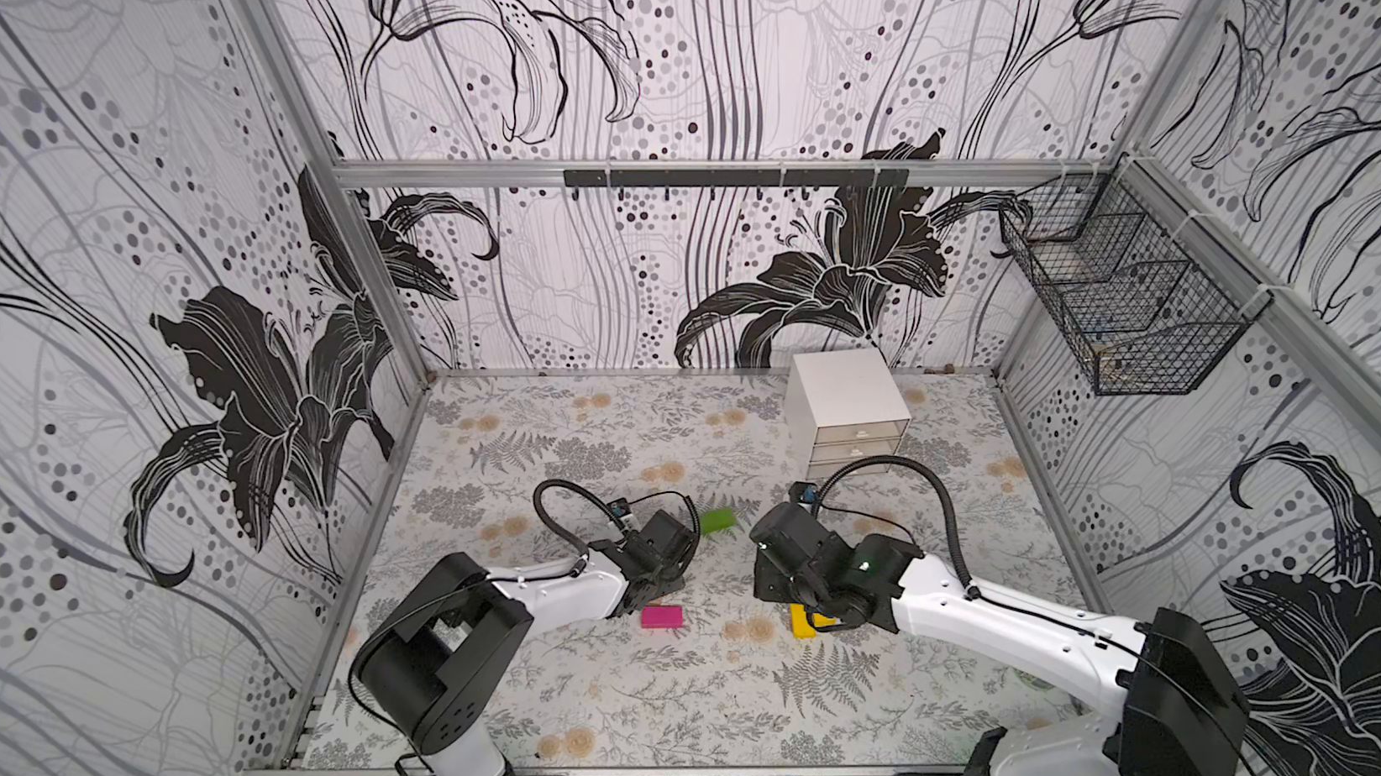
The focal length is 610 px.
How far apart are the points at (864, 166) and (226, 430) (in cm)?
94.6
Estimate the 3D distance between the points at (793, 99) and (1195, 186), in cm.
54.7
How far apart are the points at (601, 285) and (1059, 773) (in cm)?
94.9
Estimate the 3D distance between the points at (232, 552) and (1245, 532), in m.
1.24
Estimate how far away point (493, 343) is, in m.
1.22
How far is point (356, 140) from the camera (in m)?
0.91
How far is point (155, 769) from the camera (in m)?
0.67
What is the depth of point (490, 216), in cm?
101.3
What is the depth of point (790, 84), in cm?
86.4
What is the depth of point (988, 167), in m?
0.95
